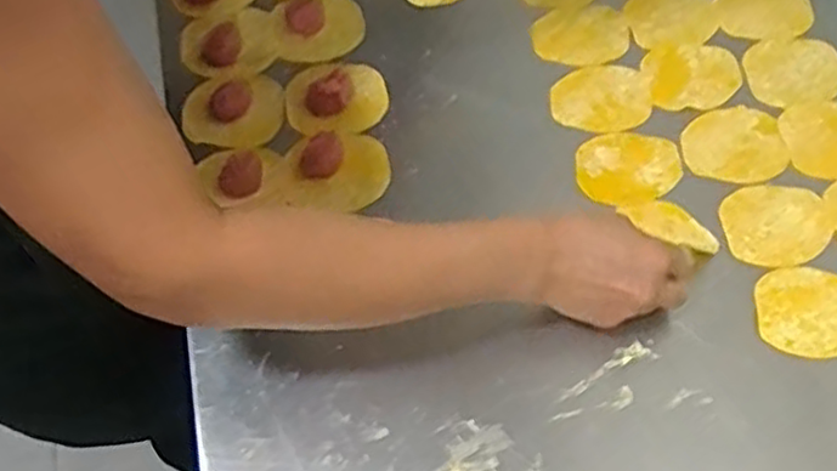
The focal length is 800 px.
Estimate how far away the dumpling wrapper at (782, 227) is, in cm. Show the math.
Opposite edges: (721, 226), (832, 226)
True size ≈ 8.7 cm
Apparent size = 832 − 721 = 111 px
Distance = focal length × true size / apparent size = 800 × 8.7 / 111 = 62.7 cm
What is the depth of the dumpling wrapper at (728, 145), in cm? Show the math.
Opposite edges: (680, 147), (786, 147)
True size ≈ 8.8 cm
Apparent size = 786 − 680 = 106 px
Distance = focal length × true size / apparent size = 800 × 8.8 / 106 = 66.4 cm
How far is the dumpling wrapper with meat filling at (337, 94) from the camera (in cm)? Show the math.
Opposite edges: (284, 99), (390, 99)
True size ≈ 9.0 cm
Apparent size = 390 − 284 = 106 px
Distance = focal length × true size / apparent size = 800 × 9.0 / 106 = 67.9 cm
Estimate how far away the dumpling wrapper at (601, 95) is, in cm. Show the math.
Opposite edges: (549, 99), (651, 99)
True size ≈ 8.7 cm
Apparent size = 651 − 549 = 102 px
Distance = focal length × true size / apparent size = 800 × 8.7 / 102 = 68.2 cm
